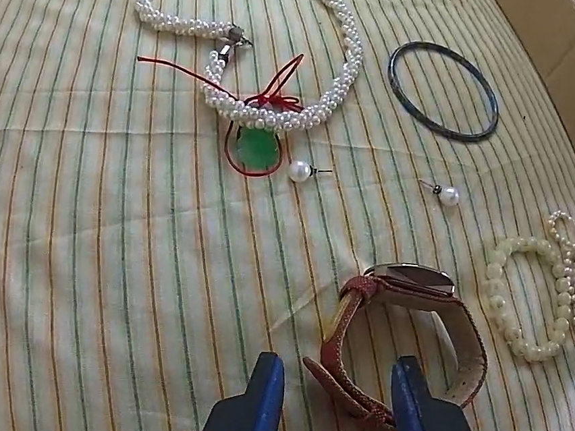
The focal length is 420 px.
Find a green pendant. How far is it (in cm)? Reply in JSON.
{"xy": [256, 147], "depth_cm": 15.7}
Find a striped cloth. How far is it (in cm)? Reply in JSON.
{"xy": [38, 266], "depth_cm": 11.6}
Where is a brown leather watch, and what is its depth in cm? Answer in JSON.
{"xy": [417, 287], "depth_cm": 13.6}
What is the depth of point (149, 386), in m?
0.118
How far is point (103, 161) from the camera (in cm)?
13.5
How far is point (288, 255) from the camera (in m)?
0.147
